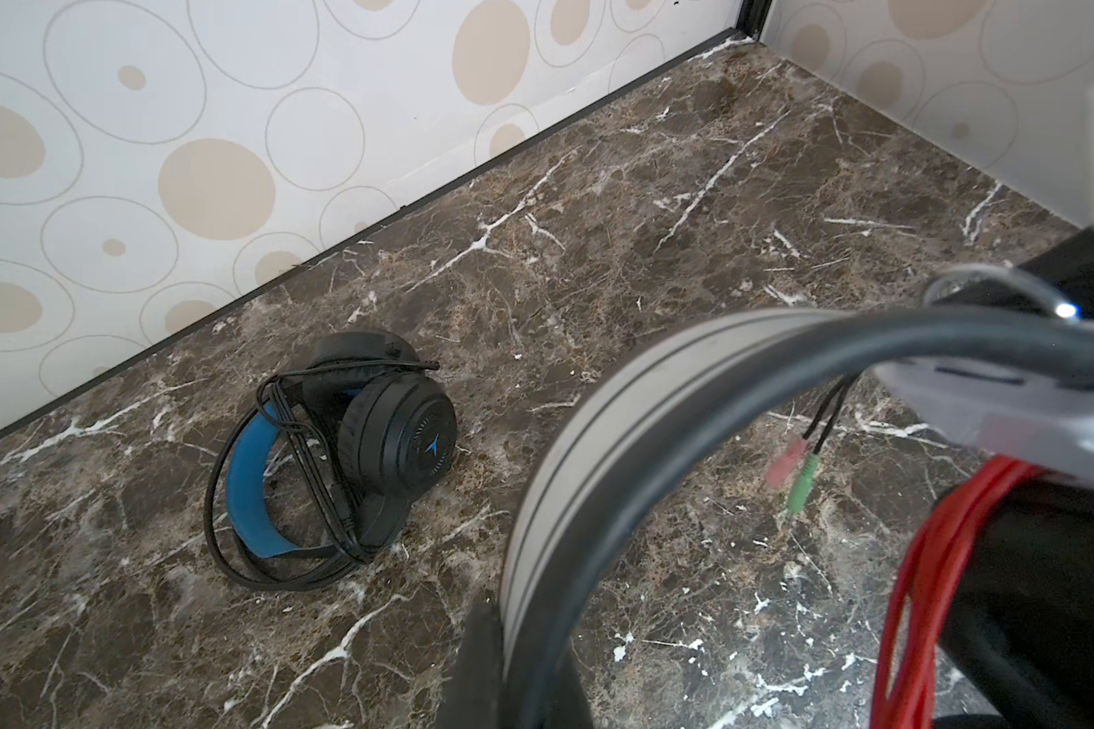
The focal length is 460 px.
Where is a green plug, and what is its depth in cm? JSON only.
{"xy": [805, 478], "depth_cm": 37.0}
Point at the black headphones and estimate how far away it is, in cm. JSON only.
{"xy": [374, 410], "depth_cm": 33.8}
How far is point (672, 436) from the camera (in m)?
0.06
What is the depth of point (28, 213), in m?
0.40
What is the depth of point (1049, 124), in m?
0.49
